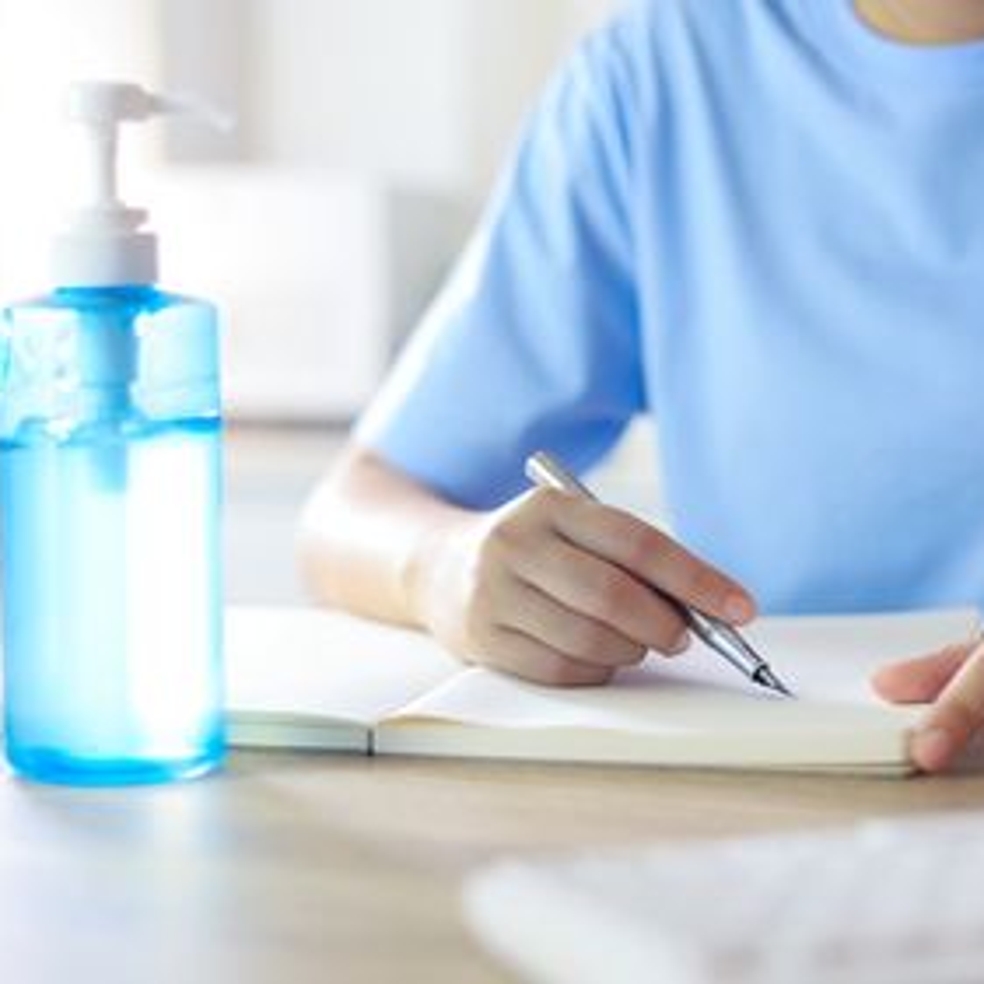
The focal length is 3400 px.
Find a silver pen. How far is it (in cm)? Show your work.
Position in the image: (695, 618)
Edges: (530, 456), (793, 695)
Size in pixels = √((793 − 530)² + (695 − 456)²) = 355 px
Real size ≈ 11.9 cm
Distance = focal length × real size ÷ size in pixels = 3400 × 11.9 ÷ 355 = 114.0 cm
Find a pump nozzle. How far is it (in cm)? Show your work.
Position in the image: (103, 211)
Edges: (96, 285), (131, 85)
Size in pixels = √((131 − 96)² + (285 − 85)²) = 203 px
Real size ≈ 6.1 cm
Distance = focal length × real size ÷ size in pixels = 3400 × 6.1 ÷ 203 = 102.2 cm
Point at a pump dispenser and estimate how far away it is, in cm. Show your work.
Position in the image: (106, 495)
Edges: (106, 82), (113, 782)
Size in pixels = √((113 − 106)² + (782 − 82)²) = 700 px
Real size ≈ 21.4 cm
Distance = focal length × real size ÷ size in pixels = 3400 × 21.4 ÷ 700 = 103.9 cm
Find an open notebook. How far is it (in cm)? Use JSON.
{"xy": [548, 723], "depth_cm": 109.1}
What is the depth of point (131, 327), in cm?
102.8
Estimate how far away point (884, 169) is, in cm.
142.8
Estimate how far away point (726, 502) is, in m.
1.48
